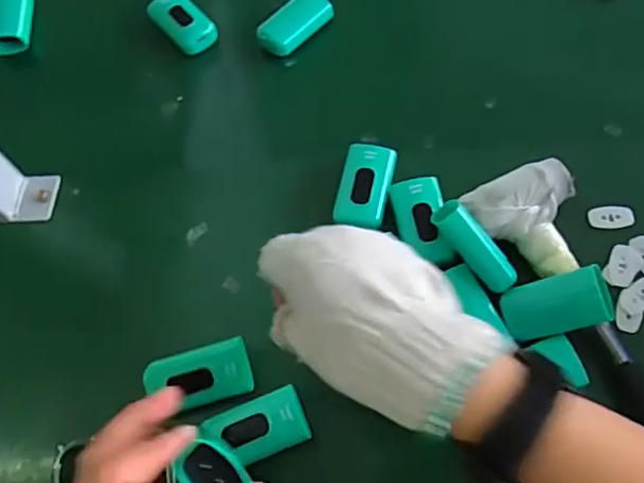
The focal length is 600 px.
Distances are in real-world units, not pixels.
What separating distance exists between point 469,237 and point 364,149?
0.367ft

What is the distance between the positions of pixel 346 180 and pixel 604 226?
19.0cm

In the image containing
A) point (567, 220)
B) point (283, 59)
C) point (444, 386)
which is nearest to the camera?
point (444, 386)

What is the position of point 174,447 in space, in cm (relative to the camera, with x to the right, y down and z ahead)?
(-6.7, 9.4, 28.0)

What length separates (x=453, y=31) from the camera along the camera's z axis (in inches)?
21.00

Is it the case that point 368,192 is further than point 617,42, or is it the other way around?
point 617,42

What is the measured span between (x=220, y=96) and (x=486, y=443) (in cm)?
86.4

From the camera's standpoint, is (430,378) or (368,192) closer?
(430,378)

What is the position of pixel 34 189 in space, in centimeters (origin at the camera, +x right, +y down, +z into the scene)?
(-22.8, -4.1, 49.3)

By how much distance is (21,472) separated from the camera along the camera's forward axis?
0.423 metres

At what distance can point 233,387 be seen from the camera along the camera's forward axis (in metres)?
0.397

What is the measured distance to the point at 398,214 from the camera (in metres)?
0.434

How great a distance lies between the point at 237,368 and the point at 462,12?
365 mm

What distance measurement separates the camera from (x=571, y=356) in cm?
37.7

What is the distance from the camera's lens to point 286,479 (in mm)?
491

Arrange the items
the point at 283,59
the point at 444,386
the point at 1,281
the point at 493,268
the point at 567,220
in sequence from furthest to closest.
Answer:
1. the point at 283,59
2. the point at 1,281
3. the point at 567,220
4. the point at 493,268
5. the point at 444,386

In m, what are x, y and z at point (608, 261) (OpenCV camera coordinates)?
(0.201, 0.014, 0.415)

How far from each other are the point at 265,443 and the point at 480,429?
0.161 metres

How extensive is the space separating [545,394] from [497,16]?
0.390 meters

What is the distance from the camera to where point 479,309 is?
0.400 m

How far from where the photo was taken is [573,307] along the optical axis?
373mm

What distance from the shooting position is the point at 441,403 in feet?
0.841

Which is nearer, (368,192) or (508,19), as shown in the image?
(368,192)
